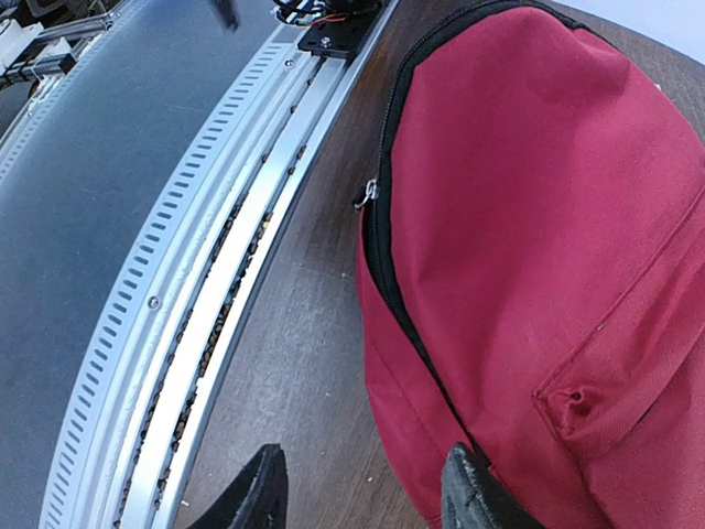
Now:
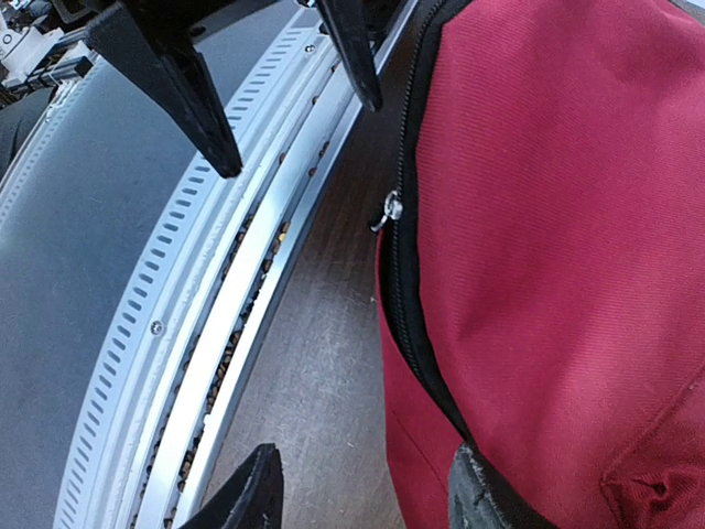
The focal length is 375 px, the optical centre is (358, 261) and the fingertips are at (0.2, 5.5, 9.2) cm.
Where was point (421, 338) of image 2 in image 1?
[392, 283]
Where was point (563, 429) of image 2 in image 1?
[500, 358]
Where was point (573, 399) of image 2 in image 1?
[506, 335]
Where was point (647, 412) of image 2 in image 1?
[564, 346]
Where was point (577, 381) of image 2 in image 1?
[508, 322]
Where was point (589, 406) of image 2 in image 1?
[519, 341]
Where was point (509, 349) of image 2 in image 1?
[454, 296]
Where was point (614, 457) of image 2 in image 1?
[541, 379]
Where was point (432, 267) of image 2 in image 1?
[401, 232]
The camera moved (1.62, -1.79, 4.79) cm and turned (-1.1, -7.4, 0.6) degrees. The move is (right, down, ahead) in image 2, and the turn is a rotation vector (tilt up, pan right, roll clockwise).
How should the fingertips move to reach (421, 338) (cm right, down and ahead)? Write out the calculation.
Same point in image 1: (392, 283)
Lens distortion: small
With the camera's turn undone = (392, 283) rotated by (1.1, 7.4, -0.6) degrees = (442, 276)
Parallax in y = 276 - 338 = -62 px
Pixels from centre = 276 - 261 = 15 px
Depth = (focal length · move down - pixels from centre · move ahead) / parallax = (375 · (-1.79) - 15 · 4.79) / (-62) = (-671.25 - 71.85) / (-62) = -743.1 / (-62) = 12.0 cm
Right of the camera = (x - centre x) · depth / focal length = (421 - 358) · 12.0 / 375 = 2.0 cm
Down from the camera = (y - centre y) · depth / focal length = (338 - 261) · 12.0 / 375 = 2.5 cm
Offset = (right, down, depth) - fingertips = (2.0, 2.5, 12.0) - (0.2, 5.5, 9.2) = (1.8, -3.0, 2.8) cm
Between the fingers? no
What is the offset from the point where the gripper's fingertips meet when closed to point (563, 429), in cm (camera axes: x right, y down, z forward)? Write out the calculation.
Same point in image 1: (500, 358)
Lens distortion: too large to triangulate
Depth ≈ 11.3 cm
Right of the camera ≈ 7.5 cm
Down from the camera ≈ 6.1 cm
Offset = (right, down, depth) - fingertips = (7.5, 6.1, 11.3) - (0.2, 5.5, 9.2) = (7.3, 0.6, 2.1) cm
Between the fingers? no
